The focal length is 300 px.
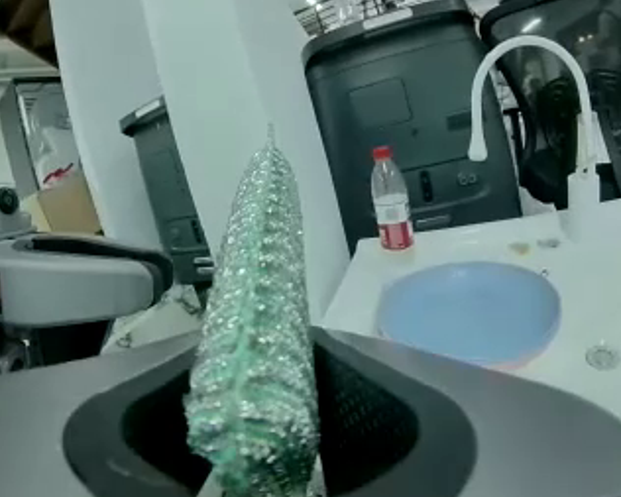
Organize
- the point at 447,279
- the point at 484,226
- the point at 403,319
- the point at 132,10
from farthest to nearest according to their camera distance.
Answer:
the point at 132,10 > the point at 484,226 > the point at 447,279 > the point at 403,319

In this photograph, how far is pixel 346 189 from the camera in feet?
2.881

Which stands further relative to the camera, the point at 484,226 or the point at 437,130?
the point at 437,130

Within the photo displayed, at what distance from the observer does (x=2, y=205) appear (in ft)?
0.413

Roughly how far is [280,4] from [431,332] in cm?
70.9

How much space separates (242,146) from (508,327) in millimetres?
486

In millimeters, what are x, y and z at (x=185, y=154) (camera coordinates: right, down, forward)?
(-246, -181, 528)

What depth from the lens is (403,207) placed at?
0.537m

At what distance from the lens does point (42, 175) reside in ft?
4.618

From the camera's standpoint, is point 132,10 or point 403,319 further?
point 132,10

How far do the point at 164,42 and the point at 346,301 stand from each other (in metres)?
0.590

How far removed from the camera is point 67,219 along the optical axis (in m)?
1.019

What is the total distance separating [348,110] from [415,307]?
56.6cm

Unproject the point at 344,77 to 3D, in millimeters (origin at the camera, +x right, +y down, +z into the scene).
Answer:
(108, -472, 741)

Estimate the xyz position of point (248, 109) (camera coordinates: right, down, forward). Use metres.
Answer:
(-0.098, -0.225, 0.436)

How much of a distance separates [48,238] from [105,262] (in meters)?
0.074

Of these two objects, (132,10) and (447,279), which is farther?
(132,10)

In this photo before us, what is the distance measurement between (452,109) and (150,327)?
908 mm

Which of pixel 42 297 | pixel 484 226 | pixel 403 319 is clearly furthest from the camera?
pixel 484 226

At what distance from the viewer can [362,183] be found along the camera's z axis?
0.855m

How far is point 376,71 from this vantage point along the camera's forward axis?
28.06 inches

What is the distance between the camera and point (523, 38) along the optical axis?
0.345 m

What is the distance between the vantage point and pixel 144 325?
552 mm
